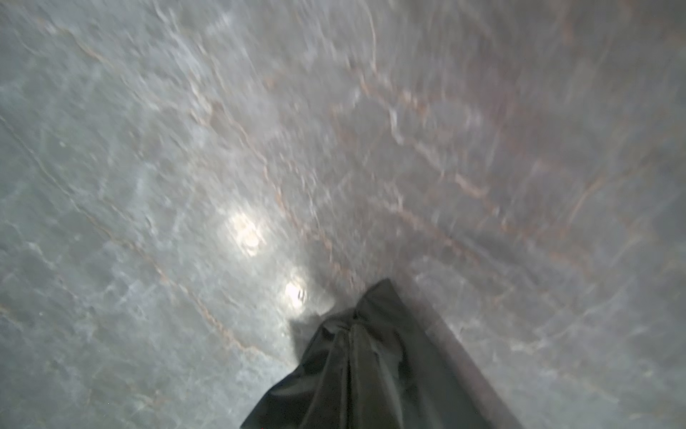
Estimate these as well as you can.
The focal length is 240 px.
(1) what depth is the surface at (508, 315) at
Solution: 10.3 centimeters
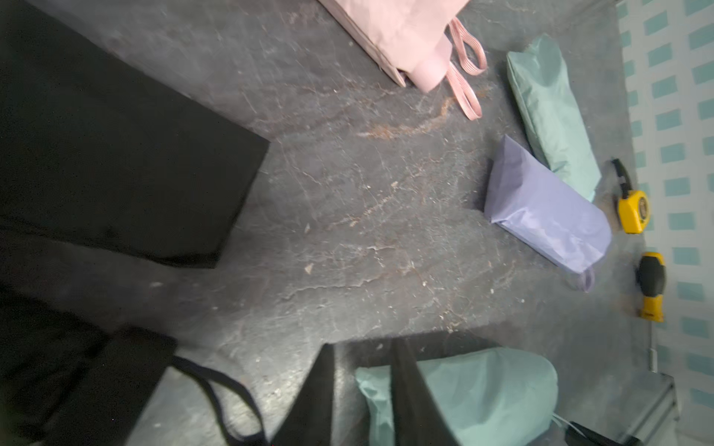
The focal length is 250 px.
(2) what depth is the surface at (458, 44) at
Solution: 23.6 centimeters
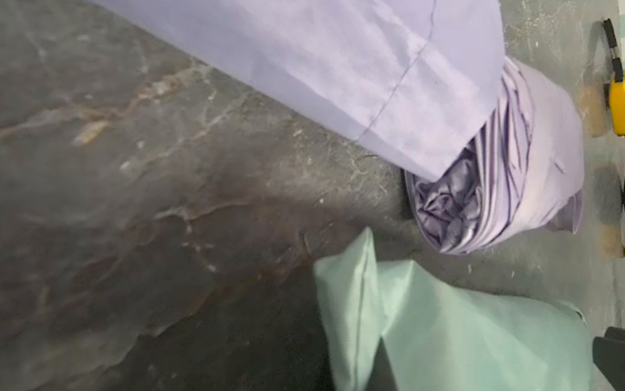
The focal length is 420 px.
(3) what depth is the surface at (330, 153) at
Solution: 12.5 centimeters
